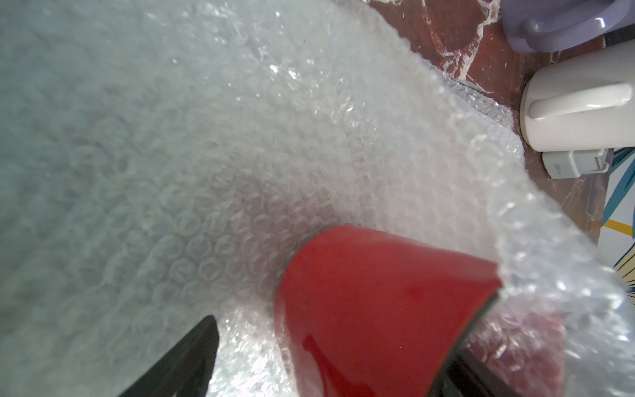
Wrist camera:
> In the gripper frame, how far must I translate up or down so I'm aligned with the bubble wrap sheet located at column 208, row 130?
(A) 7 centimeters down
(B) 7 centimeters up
B
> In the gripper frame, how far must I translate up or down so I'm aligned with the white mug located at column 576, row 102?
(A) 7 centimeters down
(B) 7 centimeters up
B
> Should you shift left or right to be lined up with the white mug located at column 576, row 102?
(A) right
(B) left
A
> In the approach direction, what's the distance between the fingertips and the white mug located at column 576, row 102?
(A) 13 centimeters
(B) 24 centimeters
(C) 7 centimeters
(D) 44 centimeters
A
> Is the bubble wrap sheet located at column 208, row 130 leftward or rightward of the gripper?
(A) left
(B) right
A
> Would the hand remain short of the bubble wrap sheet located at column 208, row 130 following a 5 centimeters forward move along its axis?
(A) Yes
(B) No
B
